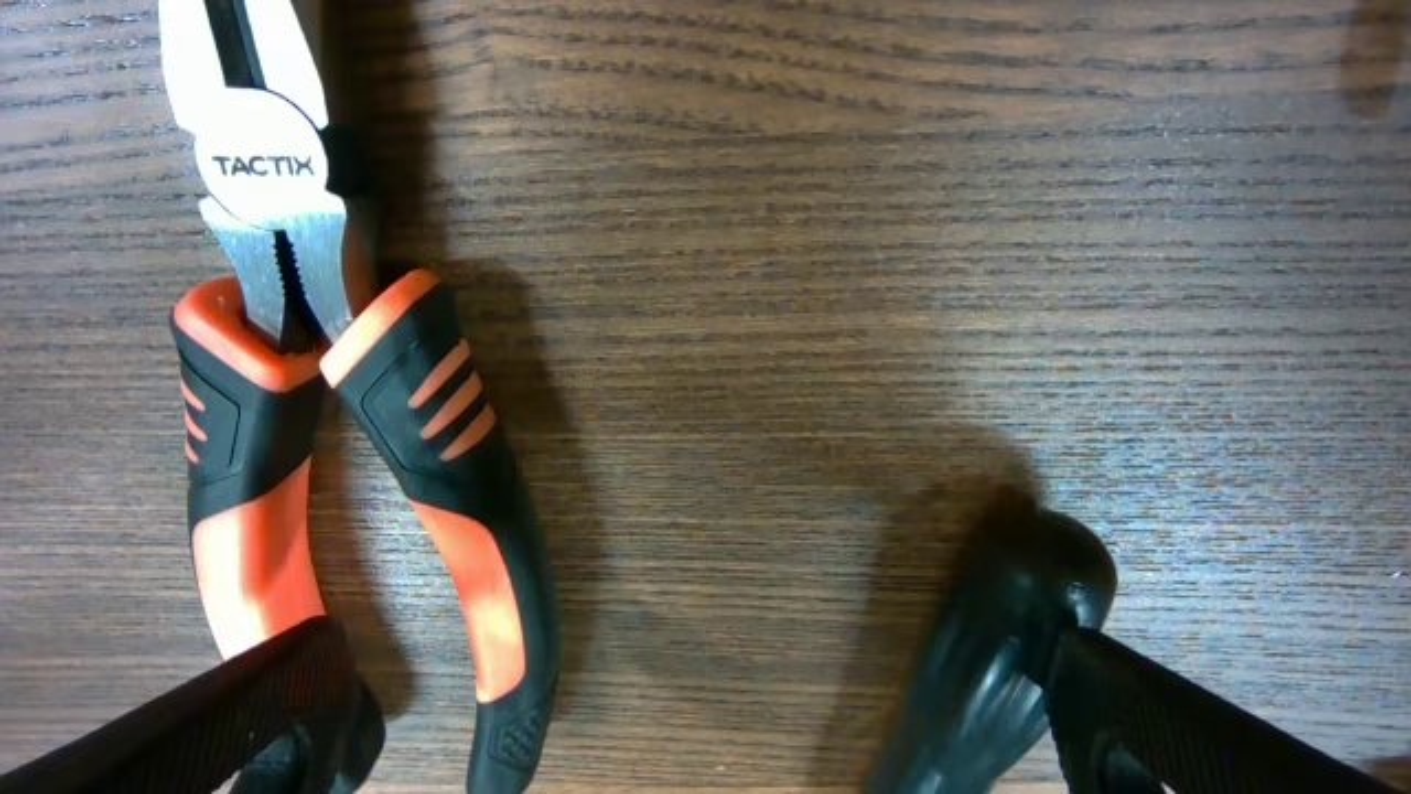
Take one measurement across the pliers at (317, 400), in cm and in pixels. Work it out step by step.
True size ≈ 3.8 cm
Opposite edges: (187, 426), (474, 369)
Size in pixels = √((474 − 187)² + (426 − 369)²) = 293 px
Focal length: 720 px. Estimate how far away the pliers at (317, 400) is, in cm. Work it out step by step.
Depth = focal length × true size / size in pixels = 720 × 3.8 / 293 = 9.3 cm
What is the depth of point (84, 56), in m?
0.092
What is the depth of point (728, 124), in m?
0.093
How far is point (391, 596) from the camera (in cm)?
12.4
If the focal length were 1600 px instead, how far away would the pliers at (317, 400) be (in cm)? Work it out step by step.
Depth = focal length × true size / size in pixels = 1600 × 3.8 / 293 = 20.8 cm
